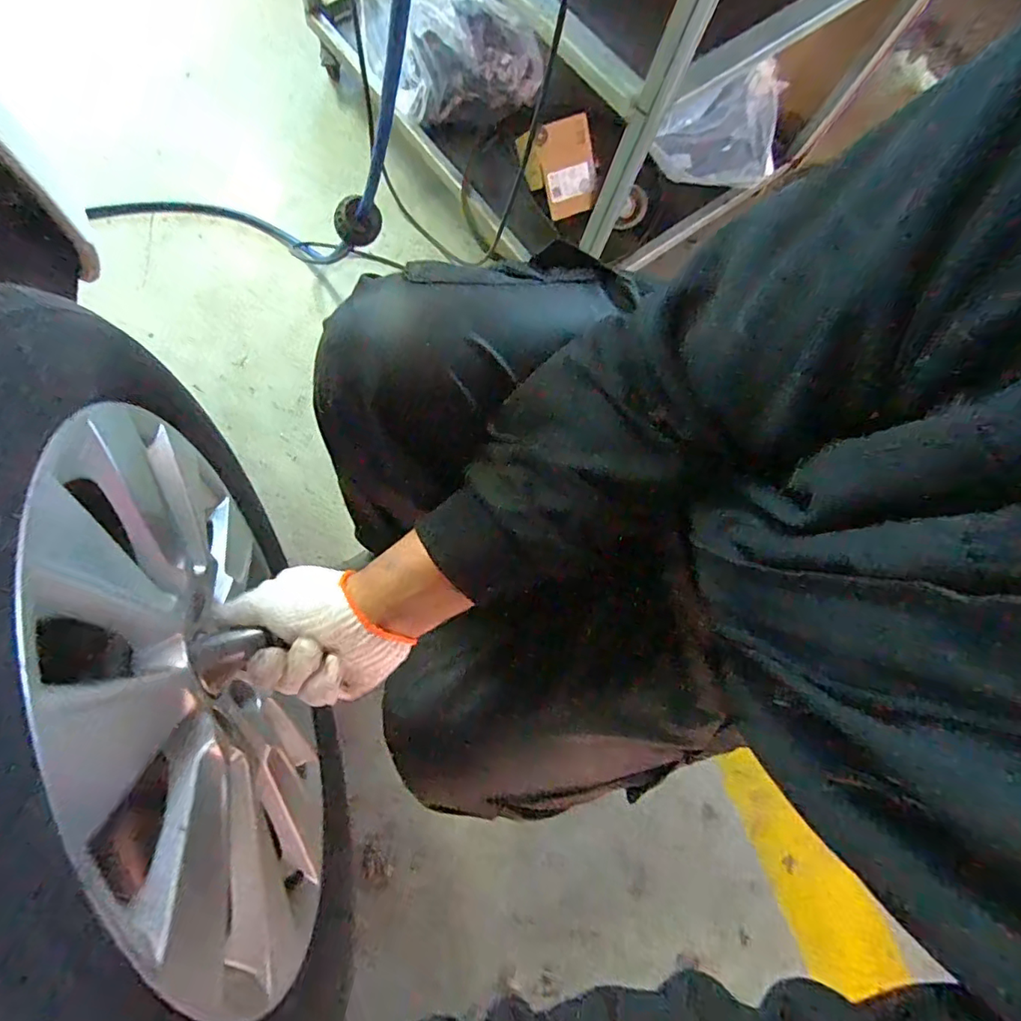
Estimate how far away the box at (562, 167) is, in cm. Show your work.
Edge pixels: (558, 120), (579, 214)
Actual size: about 16.2 cm
Apparent size = sqrt((579 - 558)^2 + (214 - 120)^2) = 96 px
Focal length: about 540 px
Distance from the camera = focal length * actual size / apparent size = 540 * 16.2 / 96 = 91.1 cm
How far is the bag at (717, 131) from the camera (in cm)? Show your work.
Edge pixels: (651, 144), (773, 143)
Actual size: about 20.4 cm
Apparent size = sqrt((773 - 651)^2 + (144 - 143)^2) = 122 px
Distance from the camera = focal length * actual size / apparent size = 540 * 20.4 / 122 = 90.3 cm
